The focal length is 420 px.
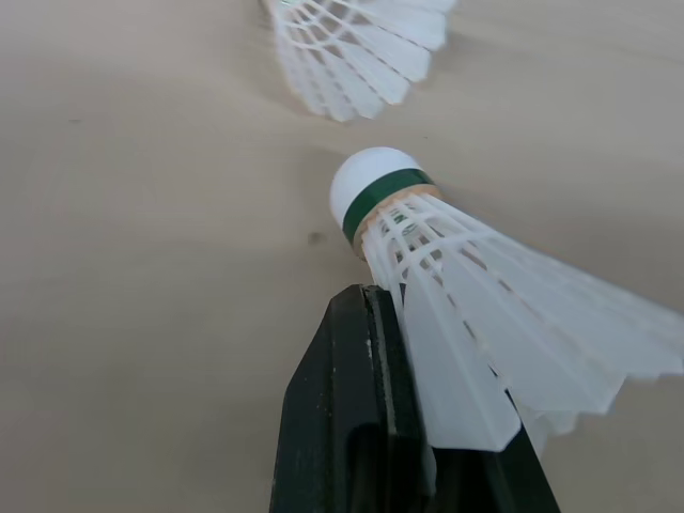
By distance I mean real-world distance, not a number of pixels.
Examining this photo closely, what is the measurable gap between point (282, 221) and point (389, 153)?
0.033m

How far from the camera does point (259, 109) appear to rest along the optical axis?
12.8 centimetres

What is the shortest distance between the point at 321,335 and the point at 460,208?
2.57 inches

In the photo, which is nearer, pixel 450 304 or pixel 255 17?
pixel 450 304

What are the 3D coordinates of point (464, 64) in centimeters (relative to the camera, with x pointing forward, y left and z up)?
(14.2, -4.1, 6.7)

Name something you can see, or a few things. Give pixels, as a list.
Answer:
- white feathered shuttlecock (460, 289)

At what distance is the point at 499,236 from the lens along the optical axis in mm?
81

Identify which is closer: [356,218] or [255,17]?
[356,218]

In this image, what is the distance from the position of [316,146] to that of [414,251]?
54mm

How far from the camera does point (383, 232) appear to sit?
97 millimetres

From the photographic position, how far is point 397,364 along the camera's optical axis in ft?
0.217

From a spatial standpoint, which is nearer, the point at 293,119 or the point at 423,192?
the point at 423,192

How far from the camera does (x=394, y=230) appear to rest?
9.4cm

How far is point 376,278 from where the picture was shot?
9.6 cm

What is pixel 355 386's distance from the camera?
0.061 m

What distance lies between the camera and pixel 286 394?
0.063 metres

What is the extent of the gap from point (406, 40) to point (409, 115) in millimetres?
26

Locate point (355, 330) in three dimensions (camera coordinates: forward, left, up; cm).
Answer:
(7.2, -0.2, -1.2)
